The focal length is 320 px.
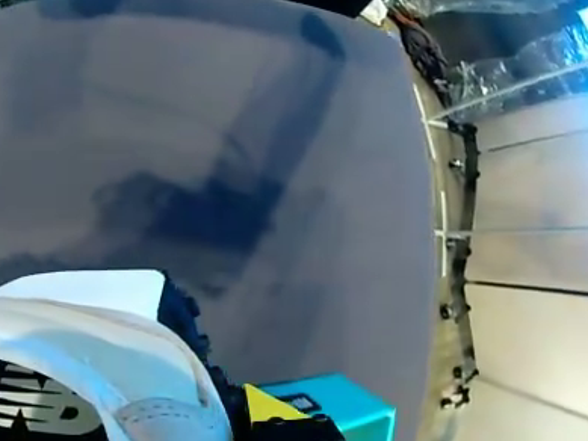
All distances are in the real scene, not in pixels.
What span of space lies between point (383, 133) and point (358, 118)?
54 millimetres

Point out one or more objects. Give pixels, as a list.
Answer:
- shoe [27,346]

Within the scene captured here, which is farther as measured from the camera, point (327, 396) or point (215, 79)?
point (215, 79)

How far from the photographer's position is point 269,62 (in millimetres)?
465

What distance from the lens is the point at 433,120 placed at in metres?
1.775

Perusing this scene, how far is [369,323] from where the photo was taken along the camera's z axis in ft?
1.614

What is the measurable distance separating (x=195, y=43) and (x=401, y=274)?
0.496 meters

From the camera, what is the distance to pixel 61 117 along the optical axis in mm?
327

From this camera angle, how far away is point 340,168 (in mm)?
494

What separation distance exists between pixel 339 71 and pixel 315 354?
467 millimetres

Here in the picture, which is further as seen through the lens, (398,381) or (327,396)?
(398,381)

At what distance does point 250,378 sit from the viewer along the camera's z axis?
400 millimetres

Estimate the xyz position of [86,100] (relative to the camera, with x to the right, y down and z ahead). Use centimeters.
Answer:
(-26.5, -17.5, 34.4)

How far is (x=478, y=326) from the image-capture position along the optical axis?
1.589m

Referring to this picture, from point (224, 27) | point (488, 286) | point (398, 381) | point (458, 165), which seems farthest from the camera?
point (458, 165)

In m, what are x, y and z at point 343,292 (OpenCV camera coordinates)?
(0.078, 0.106, 0.475)

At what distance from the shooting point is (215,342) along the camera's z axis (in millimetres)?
386

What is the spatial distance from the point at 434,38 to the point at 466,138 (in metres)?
0.685
